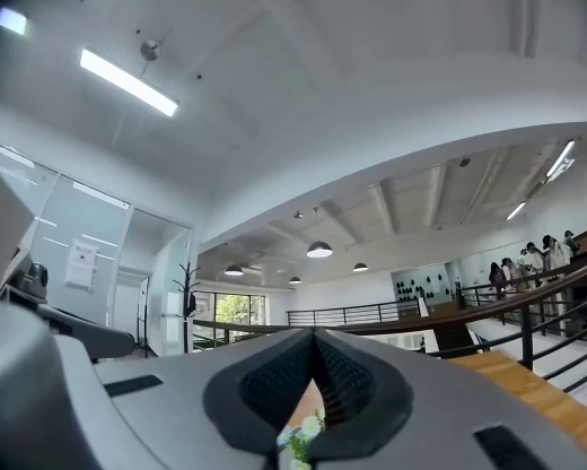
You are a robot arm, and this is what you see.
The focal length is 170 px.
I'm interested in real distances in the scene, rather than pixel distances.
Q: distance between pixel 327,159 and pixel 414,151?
~0.82 m

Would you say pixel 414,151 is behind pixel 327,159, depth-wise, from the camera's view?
no

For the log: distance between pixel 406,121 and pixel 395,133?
~0.20 m

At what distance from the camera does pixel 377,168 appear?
~1.33 m

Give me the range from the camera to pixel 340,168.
~1.51 m

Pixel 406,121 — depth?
~1.23 m

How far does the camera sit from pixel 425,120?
~1.12 m

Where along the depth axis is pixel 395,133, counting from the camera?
~1.27 m

